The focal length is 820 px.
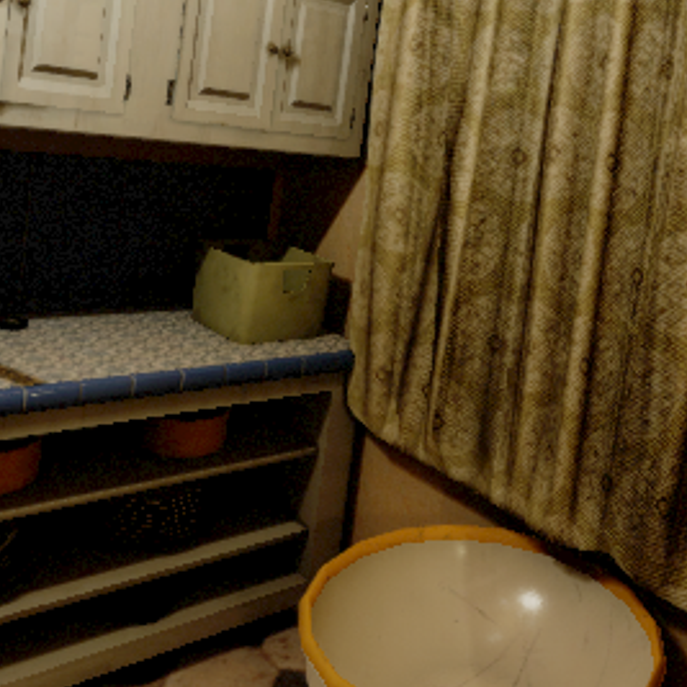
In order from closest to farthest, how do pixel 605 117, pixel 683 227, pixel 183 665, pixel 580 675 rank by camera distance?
1. pixel 683 227
2. pixel 605 117
3. pixel 580 675
4. pixel 183 665

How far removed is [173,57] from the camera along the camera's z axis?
2.09 metres

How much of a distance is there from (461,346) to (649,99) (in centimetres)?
75

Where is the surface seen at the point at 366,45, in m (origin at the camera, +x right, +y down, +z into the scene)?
(0.07, -0.88, 2.37)

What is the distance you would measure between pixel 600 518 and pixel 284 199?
1612 mm

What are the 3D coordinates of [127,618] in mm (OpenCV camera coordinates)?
(-510, 666, 2436)

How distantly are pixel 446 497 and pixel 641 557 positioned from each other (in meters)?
0.71

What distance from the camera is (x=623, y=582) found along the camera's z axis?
185cm

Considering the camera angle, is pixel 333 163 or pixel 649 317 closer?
pixel 649 317

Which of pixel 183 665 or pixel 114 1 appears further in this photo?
pixel 183 665

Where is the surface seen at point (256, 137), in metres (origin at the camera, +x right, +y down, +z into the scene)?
(-0.23, -0.57, 2.27)

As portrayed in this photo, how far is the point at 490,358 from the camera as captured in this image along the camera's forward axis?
201cm

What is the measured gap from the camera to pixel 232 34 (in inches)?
83.9

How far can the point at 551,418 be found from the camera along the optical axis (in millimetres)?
1870

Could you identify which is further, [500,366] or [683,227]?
[500,366]

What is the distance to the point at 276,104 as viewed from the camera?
226 centimetres

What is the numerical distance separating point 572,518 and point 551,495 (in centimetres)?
7

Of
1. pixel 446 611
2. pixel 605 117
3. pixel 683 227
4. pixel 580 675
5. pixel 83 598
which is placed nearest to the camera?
pixel 683 227

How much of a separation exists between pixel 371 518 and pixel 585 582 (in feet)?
2.70

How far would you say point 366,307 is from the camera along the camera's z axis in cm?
237

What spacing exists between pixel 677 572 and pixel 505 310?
0.68 meters

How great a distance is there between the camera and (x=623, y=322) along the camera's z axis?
1684 mm

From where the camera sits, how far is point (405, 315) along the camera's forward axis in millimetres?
2308
